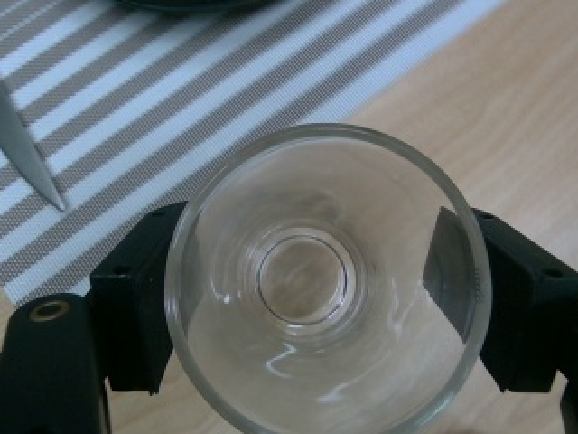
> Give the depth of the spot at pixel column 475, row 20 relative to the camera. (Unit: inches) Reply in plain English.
I'd estimate 8.9 inches.
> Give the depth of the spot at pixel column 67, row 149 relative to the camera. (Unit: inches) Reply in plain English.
Approximately 8.4 inches.
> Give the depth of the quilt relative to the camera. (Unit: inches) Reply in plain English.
I can't tell, because I don't see any quilt.
